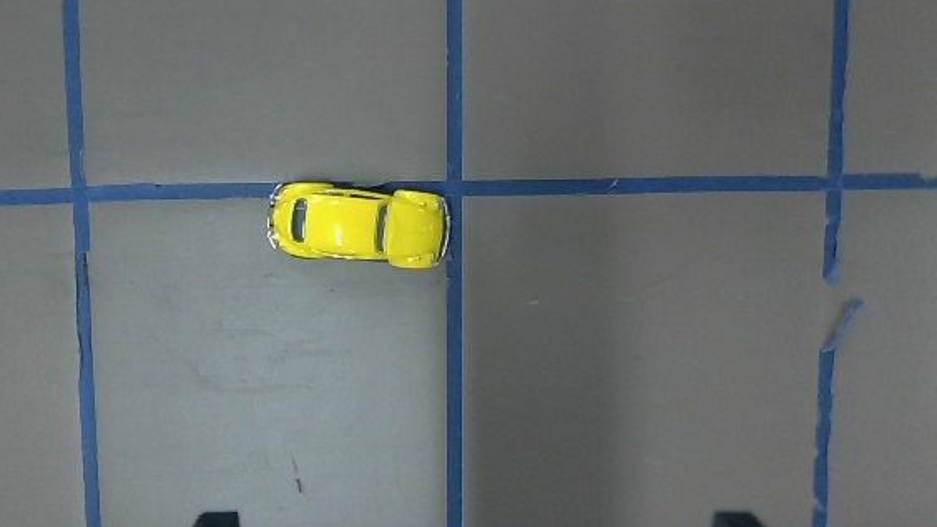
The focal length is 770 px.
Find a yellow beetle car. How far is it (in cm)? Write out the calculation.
Pixel: (318, 218)
Opposite edges: (268, 215), (448, 233)
Size in the image = sqrt((448 - 268)**2 + (233 - 215)**2) = 181 px
Real size ~ 11.3 cm
Depth = focal length * real size / size in the image = 770 * 11.3 / 181 = 48.1 cm
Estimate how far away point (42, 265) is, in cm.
50.2
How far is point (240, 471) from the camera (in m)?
0.51
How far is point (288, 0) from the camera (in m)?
0.48
